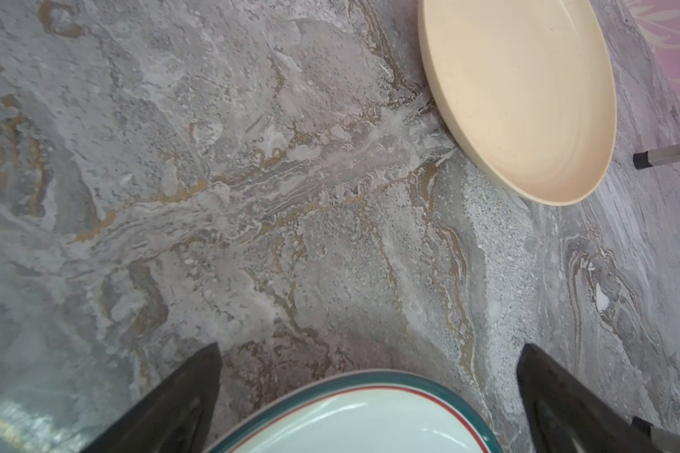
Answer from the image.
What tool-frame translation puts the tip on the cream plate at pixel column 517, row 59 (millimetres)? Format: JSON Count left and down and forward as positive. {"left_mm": -122, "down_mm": -62, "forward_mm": 197}
